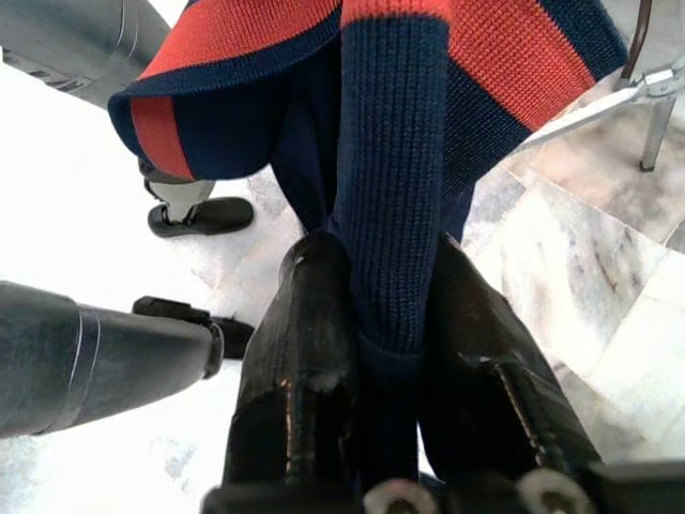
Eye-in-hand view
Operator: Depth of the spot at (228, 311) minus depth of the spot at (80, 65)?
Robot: It's 455mm farther away.
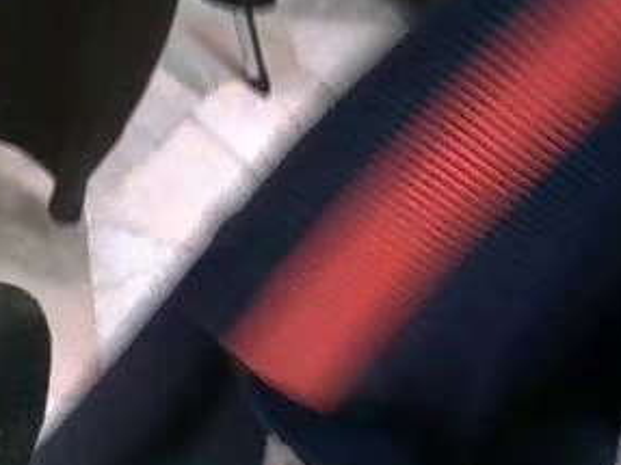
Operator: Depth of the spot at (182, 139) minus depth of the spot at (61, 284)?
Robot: It's 182mm farther away.
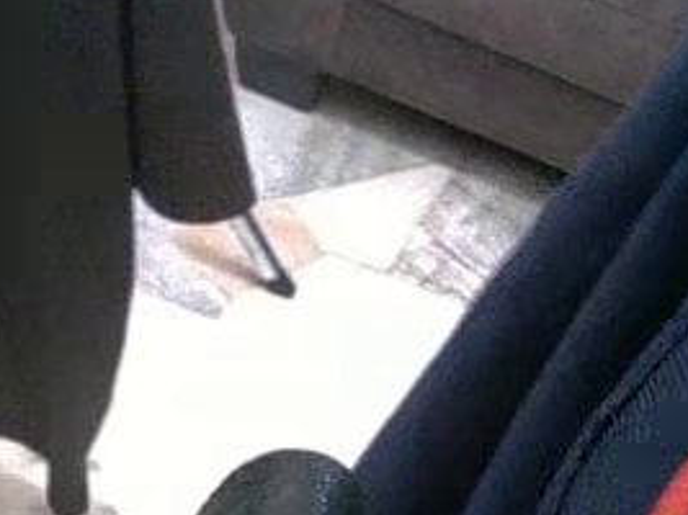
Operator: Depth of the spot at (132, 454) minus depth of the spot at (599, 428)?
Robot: It's 894mm farther away.
